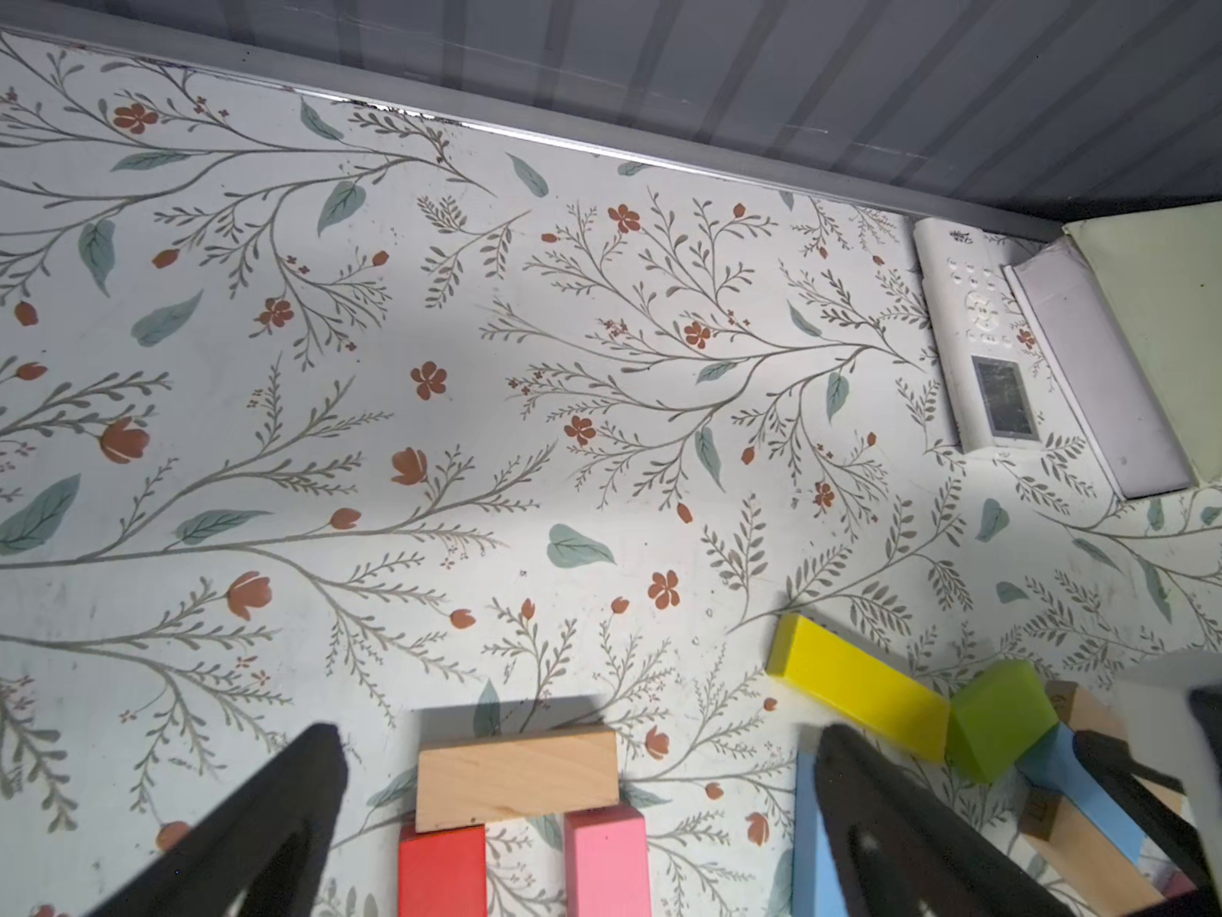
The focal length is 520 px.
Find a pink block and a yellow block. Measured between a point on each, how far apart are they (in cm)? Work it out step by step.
Pink block: pixel (605, 835), depth ≈ 19.2 cm
Yellow block: pixel (819, 663), depth ≈ 23.6 cm
Difference across the image ≈ 11.0 cm
Depth difference = 23.6 − 19.2 = 4.4 cm
Straight-line distance = √(difference across the image² + depth difference²) = √(11.0² + 4.4²) = 11.8 cm
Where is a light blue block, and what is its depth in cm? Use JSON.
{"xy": [1048, 766], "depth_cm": 25.5}
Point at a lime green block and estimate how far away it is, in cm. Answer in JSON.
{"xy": [1002, 714], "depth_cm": 25.5}
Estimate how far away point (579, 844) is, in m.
0.189
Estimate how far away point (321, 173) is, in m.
0.253
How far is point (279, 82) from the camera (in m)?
0.273
